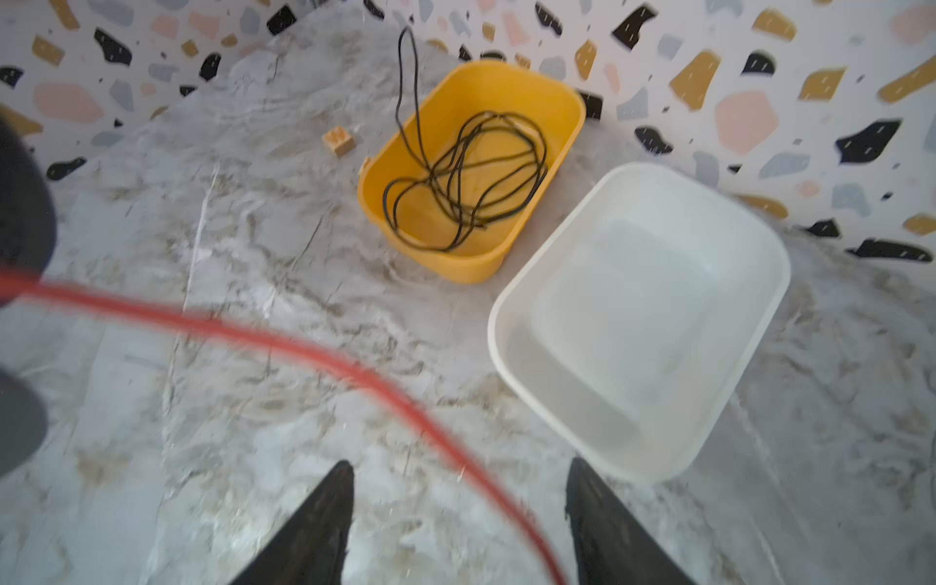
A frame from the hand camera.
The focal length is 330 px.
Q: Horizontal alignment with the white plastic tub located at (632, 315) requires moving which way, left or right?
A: right
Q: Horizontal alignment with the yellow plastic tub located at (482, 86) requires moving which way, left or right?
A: right
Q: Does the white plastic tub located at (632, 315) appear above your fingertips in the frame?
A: yes
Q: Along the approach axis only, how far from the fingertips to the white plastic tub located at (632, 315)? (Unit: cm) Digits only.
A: 20.9
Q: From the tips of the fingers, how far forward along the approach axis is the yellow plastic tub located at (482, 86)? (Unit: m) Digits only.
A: 0.399
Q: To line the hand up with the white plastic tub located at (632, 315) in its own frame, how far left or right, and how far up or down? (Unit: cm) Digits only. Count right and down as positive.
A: [16.9, 7.6]
